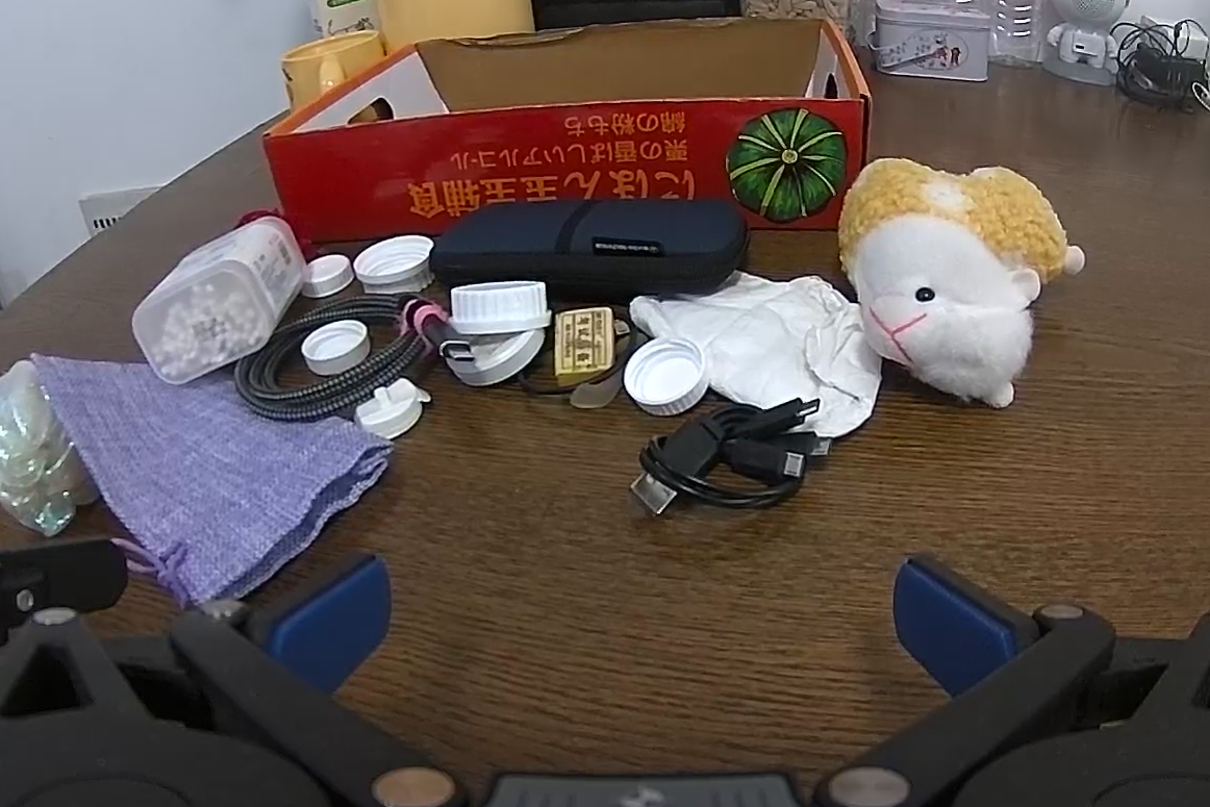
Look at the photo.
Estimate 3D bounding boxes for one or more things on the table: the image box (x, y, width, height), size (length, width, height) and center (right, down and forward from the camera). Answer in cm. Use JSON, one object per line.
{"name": "black USB cable", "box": [631, 399, 198, 115], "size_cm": [5.9, 3.0, 1.7], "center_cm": [3.8, 1.8, 24.0]}

